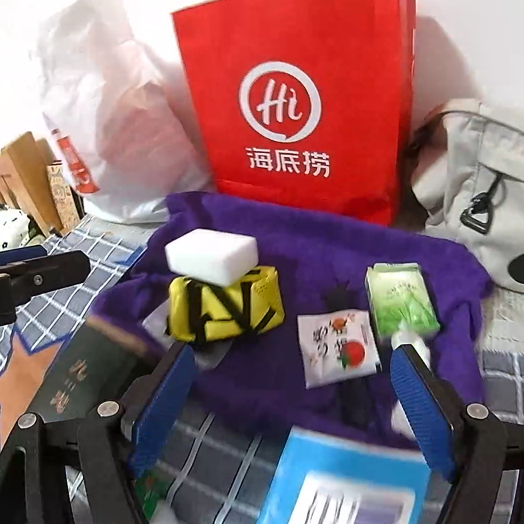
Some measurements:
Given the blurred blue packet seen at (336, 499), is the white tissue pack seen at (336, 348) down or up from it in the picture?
up
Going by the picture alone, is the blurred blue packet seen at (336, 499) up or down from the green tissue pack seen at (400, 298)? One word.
down
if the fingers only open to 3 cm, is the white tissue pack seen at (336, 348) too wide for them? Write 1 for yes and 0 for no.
1
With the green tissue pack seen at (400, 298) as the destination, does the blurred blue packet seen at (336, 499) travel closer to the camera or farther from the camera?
farther
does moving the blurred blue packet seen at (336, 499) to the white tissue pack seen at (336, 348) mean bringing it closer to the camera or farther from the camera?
farther
